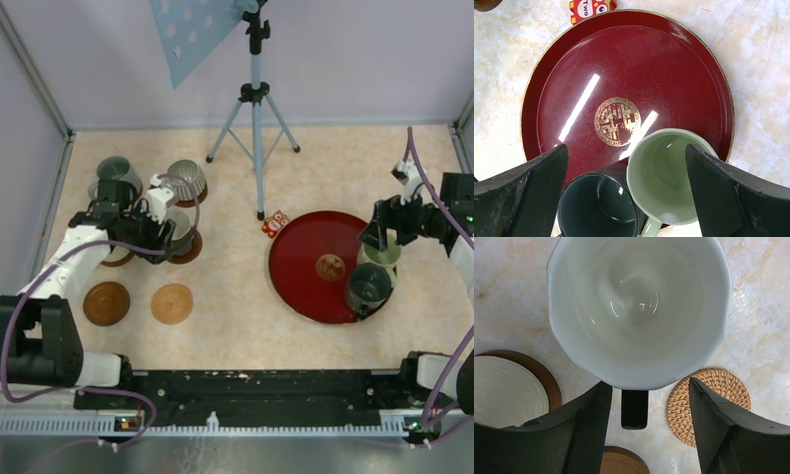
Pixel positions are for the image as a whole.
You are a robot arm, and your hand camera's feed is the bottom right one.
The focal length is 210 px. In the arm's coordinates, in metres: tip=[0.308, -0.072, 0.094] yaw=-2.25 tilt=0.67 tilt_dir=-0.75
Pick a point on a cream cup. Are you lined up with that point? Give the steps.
Cream cup: pixel (487, 390)
Spot straight below the gripper: (650, 383)
Gap right in the picture ≈ -0.120 m
Gap up in the picture ≈ -0.008 m
Picture right, in the arm's axes = (cos(yaw), sin(yaw)) = (cos(-2.25), sin(-2.25)) = (-0.628, -0.778)
Picture up, in the arm's axes = (-sin(yaw), cos(yaw)) = (0.778, -0.628)
Move = gap right · picture right + gap up · picture up = -0.120 · (-0.628, -0.778) + (-0.008) · (0.778, -0.628) = (0.069, 0.098) m
Goal = tip + move = (0.308, -0.072) + (0.069, 0.098) = (0.377, 0.026) m
Length of the move = √(0.069² + 0.098²) = 0.120 m
Lined up (within 0.02 m)? 0.120 ≥ 0.02, so no
